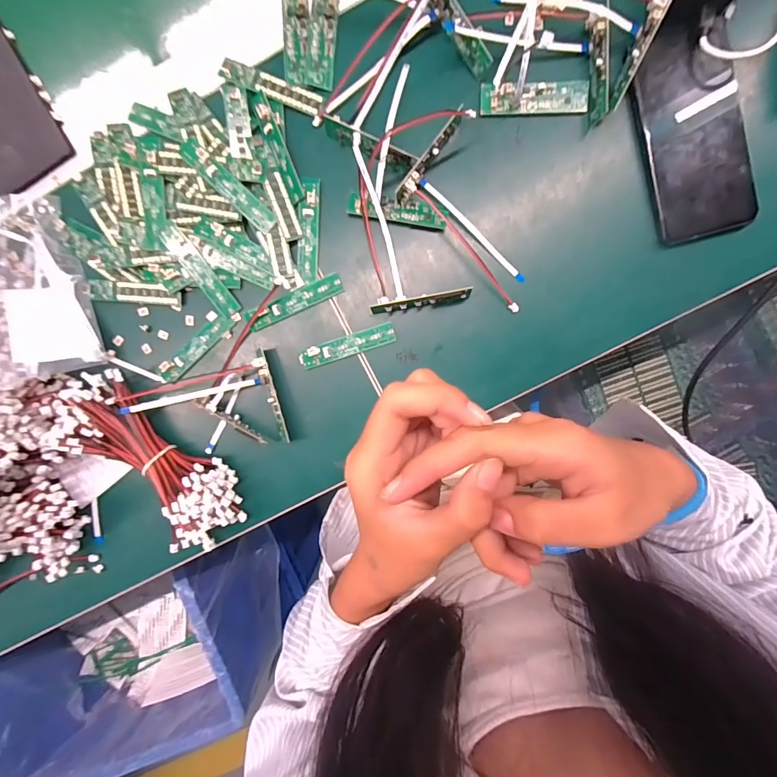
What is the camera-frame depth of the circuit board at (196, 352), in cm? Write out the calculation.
Opposite edges: (162, 378), (230, 318)
True span across the line of sight ≈ 7.9 cm
Apparent span = √((230 − 162)² + (378 − 318)²) = 91 px
Focal length ≈ 390 px
Depth = focal length × true span ÷ apparent span = 390 × 7.9 ÷ 91 = 33.9 cm
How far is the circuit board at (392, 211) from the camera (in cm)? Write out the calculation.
Opposite edges: (347, 205), (443, 222)
True span across the line of sight ≈ 8.1 cm
Apparent span = √((443 − 347)² + (222 − 205)²) = 97 px
Depth = focal length × true span ÷ apparent span = 390 × 8.1 ÷ 97 = 32.6 cm
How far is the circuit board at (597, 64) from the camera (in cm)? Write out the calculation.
Opposite edges: (596, 16), (599, 123)
True span across the line of sight ≈ 8.2 cm
Apparent span = √((599 − 596)² + (123 − 16)²) = 107 px
Depth = focal length × true span ÷ apparent span = 390 × 8.2 ÷ 107 = 29.9 cm
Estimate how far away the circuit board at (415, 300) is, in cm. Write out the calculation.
Opposite edges: (369, 308), (470, 294)
True span across the line of sight ≈ 8.4 cm
Apparent span = √((470 − 369)² + (308 − 294)²) = 102 px
Depth = focal length × true span ÷ apparent span = 390 × 8.4 ÷ 102 = 32.1 cm
